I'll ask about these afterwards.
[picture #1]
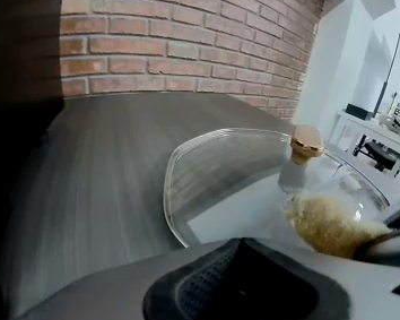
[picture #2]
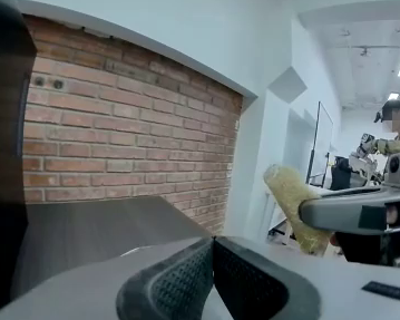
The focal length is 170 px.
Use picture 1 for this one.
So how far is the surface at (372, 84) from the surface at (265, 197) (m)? 2.021m.
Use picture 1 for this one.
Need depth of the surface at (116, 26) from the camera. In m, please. 0.417m.
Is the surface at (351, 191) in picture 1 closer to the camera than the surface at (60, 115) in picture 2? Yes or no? Yes.
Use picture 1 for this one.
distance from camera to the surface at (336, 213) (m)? 0.074m.
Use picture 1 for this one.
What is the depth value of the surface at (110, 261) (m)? 0.113m.
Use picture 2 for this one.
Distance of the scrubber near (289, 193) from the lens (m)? 0.151m.
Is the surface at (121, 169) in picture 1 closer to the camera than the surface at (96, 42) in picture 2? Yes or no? Yes.
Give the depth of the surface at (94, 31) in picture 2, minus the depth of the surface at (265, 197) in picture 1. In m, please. 0.323m.
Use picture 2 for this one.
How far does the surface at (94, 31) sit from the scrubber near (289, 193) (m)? 0.815m.
